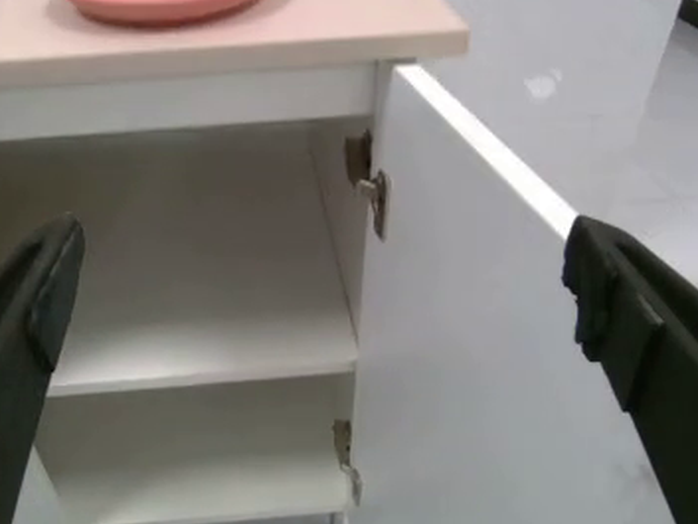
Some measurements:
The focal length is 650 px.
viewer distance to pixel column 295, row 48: 42 cm.
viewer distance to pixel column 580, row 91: 121 cm.
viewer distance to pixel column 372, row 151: 51 cm.
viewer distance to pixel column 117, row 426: 89 cm.
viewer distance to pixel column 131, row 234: 80 cm.
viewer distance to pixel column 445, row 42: 43 cm.
